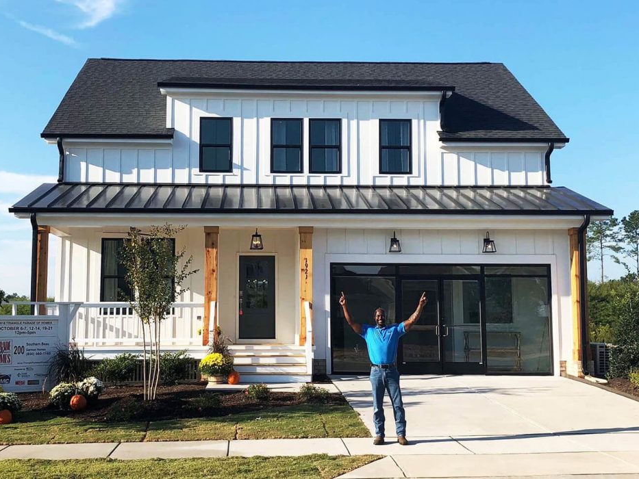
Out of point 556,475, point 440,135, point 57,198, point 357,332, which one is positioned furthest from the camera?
point 440,135

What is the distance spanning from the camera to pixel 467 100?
18356mm

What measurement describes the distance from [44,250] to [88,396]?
440 centimetres

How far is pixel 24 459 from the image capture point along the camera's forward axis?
23.4 ft

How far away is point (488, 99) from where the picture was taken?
18531 mm

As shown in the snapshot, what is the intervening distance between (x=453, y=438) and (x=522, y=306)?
6936 millimetres

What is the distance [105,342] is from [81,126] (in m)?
5.97

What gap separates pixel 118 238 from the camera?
590 inches

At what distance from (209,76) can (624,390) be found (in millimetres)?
13287

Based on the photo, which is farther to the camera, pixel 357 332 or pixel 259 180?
pixel 259 180

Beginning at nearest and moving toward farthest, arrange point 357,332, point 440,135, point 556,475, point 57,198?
point 556,475 < point 357,332 < point 57,198 < point 440,135

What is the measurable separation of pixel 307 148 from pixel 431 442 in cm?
954

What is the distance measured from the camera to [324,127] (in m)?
16.4

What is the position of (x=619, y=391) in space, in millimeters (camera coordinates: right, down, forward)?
(5830, 2959, 12455)

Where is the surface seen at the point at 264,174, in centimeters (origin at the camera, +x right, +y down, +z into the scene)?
(-145, -169, 1595)

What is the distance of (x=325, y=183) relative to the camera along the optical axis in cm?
1606

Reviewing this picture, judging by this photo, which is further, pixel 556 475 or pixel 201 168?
pixel 201 168

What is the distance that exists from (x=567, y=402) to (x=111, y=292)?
10.3 metres

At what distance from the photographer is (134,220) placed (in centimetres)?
1339

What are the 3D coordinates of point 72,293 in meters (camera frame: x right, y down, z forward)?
(-6.04, 1.32, 14.65)

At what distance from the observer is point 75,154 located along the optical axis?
1552 centimetres

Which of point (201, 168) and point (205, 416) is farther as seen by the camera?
point (201, 168)

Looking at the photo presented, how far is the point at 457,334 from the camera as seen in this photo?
47.7 ft
